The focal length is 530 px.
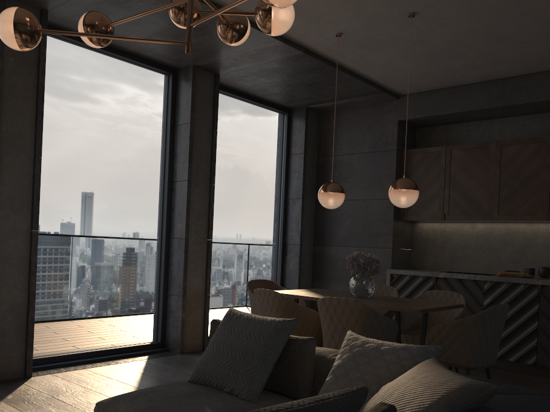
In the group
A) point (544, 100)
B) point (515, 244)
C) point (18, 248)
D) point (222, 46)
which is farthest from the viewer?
point (515, 244)

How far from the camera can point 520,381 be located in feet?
16.0

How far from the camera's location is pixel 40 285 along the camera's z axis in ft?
15.4

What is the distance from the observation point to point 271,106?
22.9 ft

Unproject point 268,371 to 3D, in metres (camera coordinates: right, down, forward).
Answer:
(-0.03, 0.85, 2.69)

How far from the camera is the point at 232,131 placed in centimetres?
649

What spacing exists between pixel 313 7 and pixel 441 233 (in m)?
3.39

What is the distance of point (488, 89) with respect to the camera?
587cm

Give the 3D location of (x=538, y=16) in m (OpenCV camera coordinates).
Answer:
(2.06, -1.48, 4.30)

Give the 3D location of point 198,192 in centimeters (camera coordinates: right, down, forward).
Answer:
(-81, -15, 573)

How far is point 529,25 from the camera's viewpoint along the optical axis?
448 centimetres

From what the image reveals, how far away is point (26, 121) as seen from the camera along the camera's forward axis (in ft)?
14.4

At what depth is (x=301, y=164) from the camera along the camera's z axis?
7.07 m

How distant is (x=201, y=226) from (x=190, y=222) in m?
0.15

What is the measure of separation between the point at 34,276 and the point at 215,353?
2223 mm

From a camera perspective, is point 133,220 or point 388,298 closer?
point 388,298

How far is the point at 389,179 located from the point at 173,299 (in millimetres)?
2952

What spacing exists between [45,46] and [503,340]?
5.09 meters

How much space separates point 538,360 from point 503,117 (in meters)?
2.73

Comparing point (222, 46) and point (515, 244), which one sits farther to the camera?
point (515, 244)

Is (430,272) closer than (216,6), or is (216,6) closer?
(216,6)

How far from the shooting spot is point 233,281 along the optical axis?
254 inches

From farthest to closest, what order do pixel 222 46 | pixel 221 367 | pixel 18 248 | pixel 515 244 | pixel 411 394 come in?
pixel 515 244 → pixel 222 46 → pixel 18 248 → pixel 221 367 → pixel 411 394
